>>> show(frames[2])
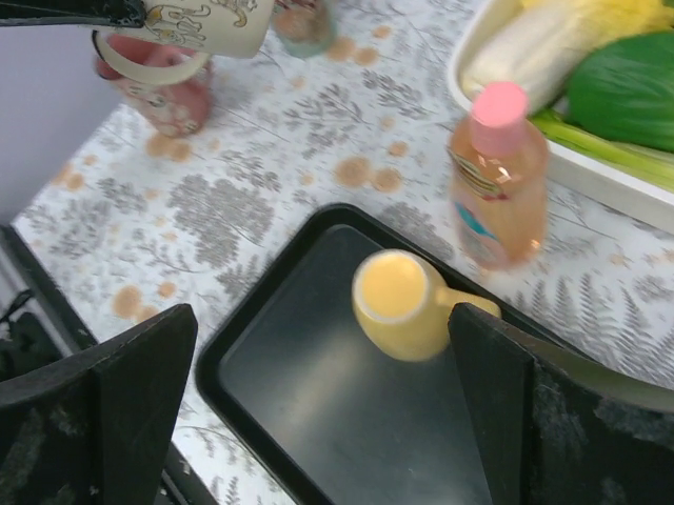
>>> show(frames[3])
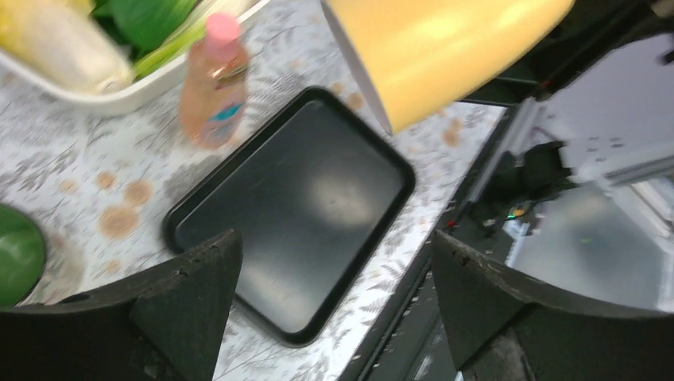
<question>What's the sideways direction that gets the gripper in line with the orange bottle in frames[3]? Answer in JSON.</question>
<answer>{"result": "left"}</answer>
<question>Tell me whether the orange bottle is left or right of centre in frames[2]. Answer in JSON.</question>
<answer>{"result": "right"}</answer>
